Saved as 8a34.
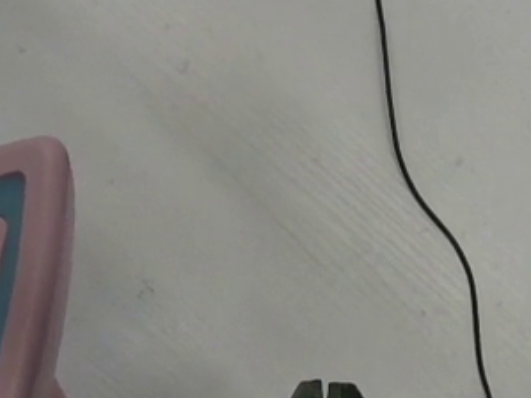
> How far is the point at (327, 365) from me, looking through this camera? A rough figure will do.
35 cm
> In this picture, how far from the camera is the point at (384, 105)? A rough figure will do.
35 cm
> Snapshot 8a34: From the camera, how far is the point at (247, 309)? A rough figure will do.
35 cm
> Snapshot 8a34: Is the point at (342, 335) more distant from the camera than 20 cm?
yes
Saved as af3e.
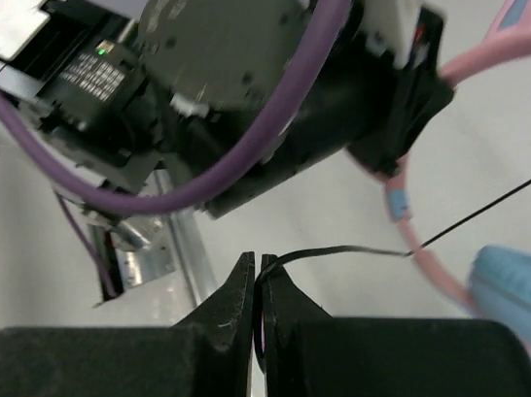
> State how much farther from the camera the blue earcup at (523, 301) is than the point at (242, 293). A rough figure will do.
14 cm
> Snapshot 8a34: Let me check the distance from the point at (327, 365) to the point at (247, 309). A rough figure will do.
5 cm
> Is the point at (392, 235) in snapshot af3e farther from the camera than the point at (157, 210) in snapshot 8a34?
yes
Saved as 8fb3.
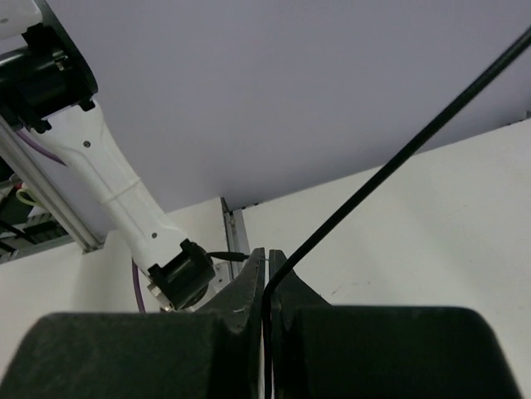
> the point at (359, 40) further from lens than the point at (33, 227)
no
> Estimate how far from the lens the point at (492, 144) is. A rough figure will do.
67 cm
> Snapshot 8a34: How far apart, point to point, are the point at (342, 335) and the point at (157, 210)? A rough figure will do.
11 cm
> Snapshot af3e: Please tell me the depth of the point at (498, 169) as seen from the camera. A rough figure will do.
58 cm
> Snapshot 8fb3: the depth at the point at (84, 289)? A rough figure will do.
62 cm
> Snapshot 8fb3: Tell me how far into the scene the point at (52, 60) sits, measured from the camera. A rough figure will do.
30 cm
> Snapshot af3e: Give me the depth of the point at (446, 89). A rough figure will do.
27 cm
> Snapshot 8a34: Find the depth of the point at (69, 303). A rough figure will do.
35 cm
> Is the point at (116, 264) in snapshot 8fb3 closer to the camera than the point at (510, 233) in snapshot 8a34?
no
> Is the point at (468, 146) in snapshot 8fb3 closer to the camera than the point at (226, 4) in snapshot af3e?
no
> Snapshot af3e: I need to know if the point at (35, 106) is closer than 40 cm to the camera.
yes
